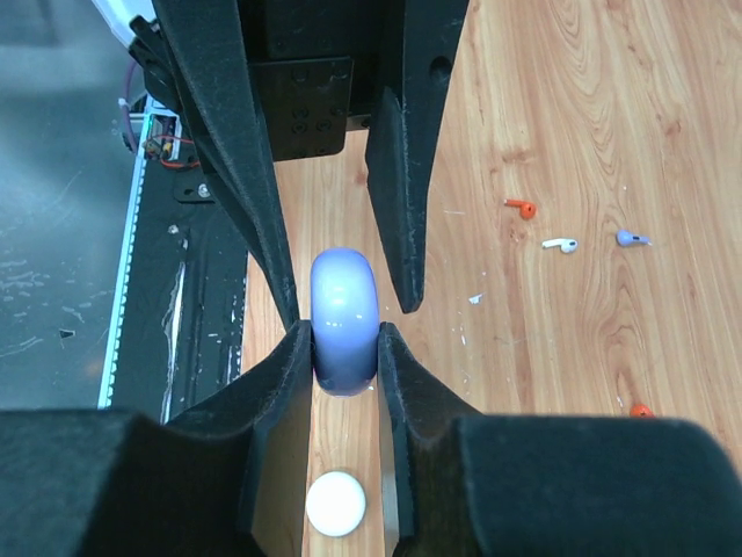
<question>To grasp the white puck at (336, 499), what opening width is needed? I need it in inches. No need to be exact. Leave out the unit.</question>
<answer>2</answer>
